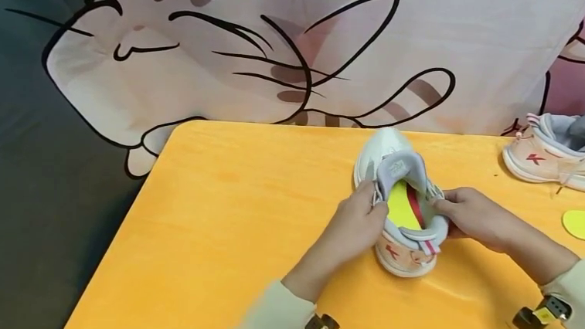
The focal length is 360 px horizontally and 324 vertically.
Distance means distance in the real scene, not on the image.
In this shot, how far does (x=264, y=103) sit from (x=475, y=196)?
44.4 cm

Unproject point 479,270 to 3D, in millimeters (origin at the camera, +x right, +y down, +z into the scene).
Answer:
(288, 182, 539)

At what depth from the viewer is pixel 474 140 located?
0.68 meters

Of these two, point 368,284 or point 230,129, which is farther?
point 230,129

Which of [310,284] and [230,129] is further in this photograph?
[230,129]

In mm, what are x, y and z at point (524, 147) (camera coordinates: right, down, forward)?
(398, -30, 574)

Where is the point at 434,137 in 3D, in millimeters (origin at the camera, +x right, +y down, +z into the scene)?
(288, -59, 699)

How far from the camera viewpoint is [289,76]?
63.4cm

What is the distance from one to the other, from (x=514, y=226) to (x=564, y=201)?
290 mm

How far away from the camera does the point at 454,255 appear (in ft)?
1.82

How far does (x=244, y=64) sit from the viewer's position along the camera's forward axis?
63.3 cm

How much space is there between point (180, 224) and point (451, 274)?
45.0cm

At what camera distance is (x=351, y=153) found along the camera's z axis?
70.2 centimetres

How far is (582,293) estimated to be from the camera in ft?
1.08

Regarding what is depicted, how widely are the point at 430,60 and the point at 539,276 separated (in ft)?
1.21

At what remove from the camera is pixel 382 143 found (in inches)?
24.12

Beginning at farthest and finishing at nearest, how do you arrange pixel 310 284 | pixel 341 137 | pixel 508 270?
pixel 341 137 > pixel 508 270 > pixel 310 284

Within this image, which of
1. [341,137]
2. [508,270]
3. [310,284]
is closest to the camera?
[310,284]

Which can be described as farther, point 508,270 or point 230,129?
point 230,129

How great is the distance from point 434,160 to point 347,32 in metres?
0.33

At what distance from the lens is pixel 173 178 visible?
71.9cm

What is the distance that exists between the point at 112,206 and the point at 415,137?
0.57 meters

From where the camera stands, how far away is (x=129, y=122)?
2.320 ft
